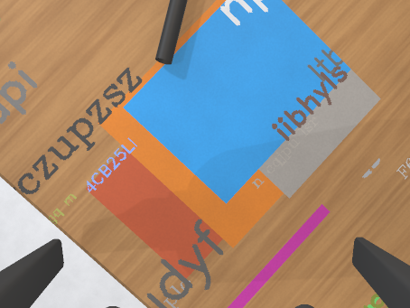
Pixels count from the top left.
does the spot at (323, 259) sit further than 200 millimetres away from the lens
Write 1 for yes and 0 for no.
0

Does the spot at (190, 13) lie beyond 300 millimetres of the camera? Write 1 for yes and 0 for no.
0

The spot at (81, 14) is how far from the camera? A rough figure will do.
about 115 millimetres

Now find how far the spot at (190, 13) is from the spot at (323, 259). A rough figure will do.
about 111 millimetres

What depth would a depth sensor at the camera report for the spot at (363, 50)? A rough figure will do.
about 119 millimetres

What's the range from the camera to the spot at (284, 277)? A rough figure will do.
about 118 millimetres

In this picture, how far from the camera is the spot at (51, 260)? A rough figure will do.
about 100 millimetres

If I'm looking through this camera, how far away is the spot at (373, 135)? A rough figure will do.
about 119 millimetres

